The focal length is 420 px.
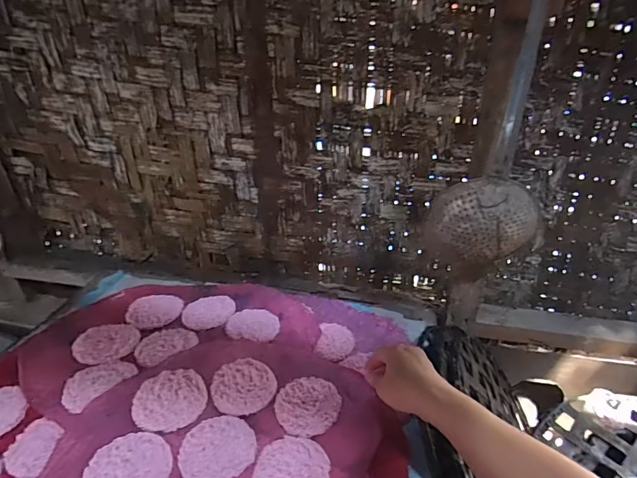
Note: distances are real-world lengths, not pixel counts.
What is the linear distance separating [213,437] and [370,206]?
518mm

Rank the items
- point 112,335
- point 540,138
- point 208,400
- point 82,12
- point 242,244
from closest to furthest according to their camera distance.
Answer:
point 208,400 → point 112,335 → point 540,138 → point 82,12 → point 242,244

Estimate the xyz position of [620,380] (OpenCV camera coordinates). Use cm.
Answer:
(54.7, 25.6, 67.4)

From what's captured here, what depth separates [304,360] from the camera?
1.947ft

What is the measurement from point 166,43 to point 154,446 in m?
0.643

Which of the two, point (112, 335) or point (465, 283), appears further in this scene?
point (465, 283)

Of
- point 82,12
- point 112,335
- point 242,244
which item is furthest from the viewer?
point 242,244

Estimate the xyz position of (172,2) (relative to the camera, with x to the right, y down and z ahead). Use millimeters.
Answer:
(-230, -388, 757)

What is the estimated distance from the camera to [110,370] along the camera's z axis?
1.892ft

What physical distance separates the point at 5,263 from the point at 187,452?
0.797 m

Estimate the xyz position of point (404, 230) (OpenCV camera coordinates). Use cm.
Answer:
(18.5, -1.6, 86.8)

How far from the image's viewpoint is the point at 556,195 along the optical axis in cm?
76.1

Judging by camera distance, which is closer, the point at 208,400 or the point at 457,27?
the point at 208,400

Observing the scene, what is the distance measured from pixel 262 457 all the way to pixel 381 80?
0.600 m

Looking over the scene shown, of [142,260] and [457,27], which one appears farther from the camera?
[142,260]

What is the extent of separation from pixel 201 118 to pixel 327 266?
0.387 m

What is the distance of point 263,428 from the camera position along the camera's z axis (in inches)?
19.62

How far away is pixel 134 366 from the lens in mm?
582

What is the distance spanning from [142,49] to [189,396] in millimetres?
602

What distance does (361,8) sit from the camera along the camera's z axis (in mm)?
687

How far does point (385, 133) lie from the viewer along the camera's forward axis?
76.6 centimetres

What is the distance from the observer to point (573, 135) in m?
0.709

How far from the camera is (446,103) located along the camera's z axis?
2.371 feet
